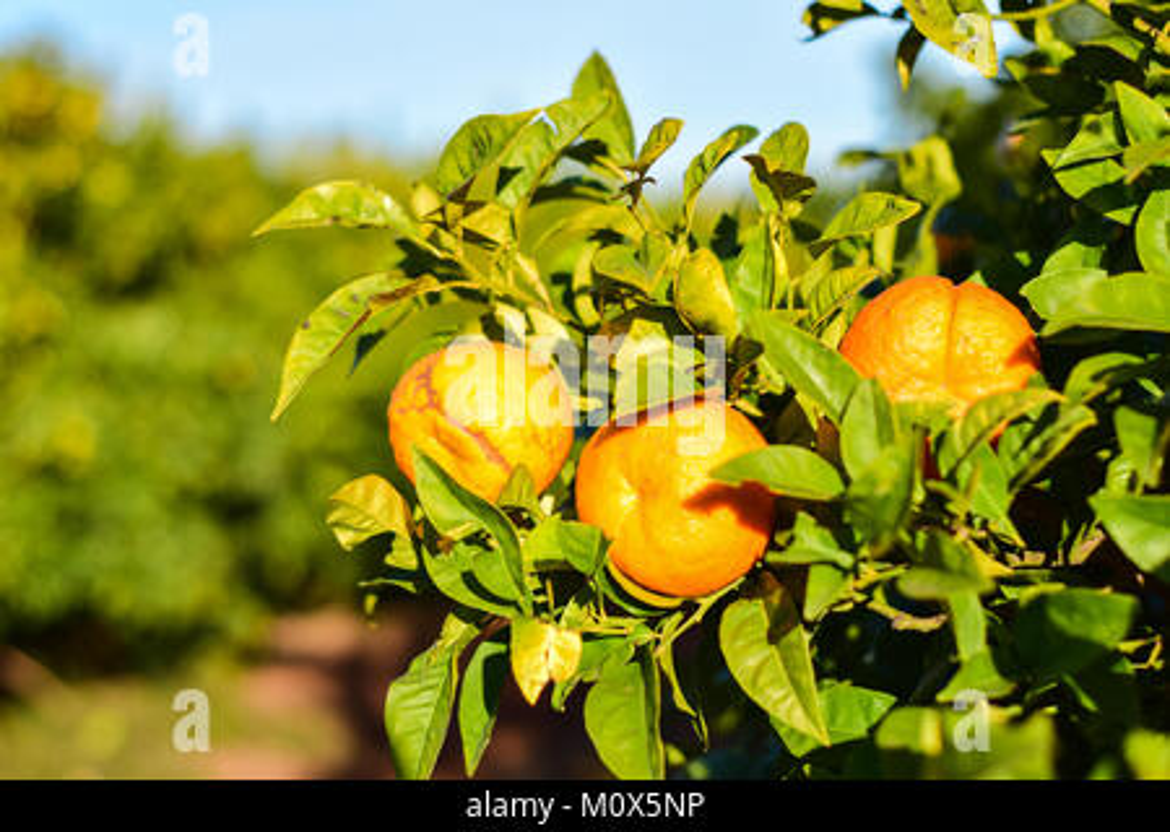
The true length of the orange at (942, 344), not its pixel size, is 7.1 centimeters.
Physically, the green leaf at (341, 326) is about 7.6 centimeters in length.
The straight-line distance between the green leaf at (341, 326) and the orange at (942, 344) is 23.3 centimeters.
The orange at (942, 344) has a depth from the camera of 51.4 centimeters.
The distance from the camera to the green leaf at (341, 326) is 56.2 centimeters.
